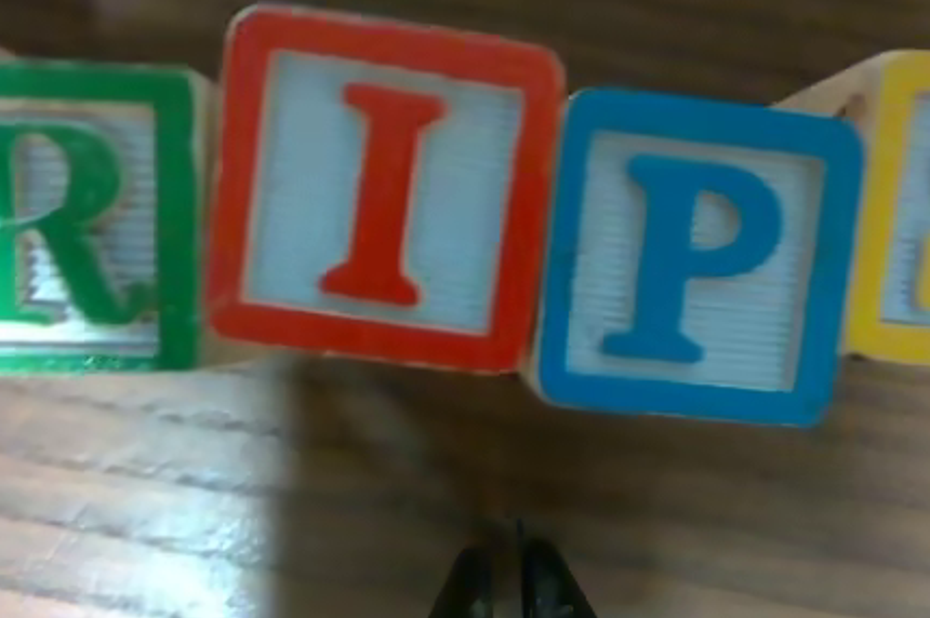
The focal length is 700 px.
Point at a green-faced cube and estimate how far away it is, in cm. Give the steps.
Location: (27, 160)
Edges: (25, 63), (25, 370)
Size in pixels = 370 - 63 = 307 px
Real size ~ 2.7 cm
Depth = focal length * real size / size in pixels = 700 * 2.7 / 307 = 6.2 cm
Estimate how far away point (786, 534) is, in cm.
10.2
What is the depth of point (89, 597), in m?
0.096
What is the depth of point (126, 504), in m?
0.095
